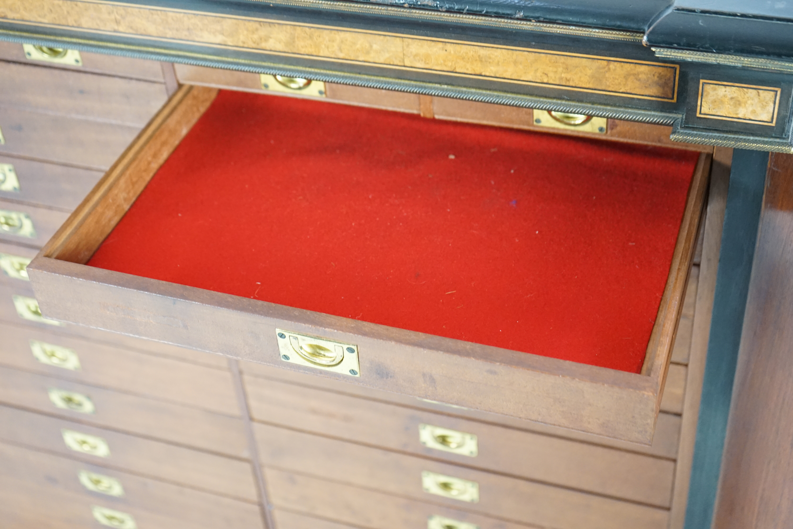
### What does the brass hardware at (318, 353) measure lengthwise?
About 6.4cm

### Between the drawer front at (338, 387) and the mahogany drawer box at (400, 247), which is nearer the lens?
The mahogany drawer box

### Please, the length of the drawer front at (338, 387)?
About 47.8cm

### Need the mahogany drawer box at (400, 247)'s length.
About 50.7cm

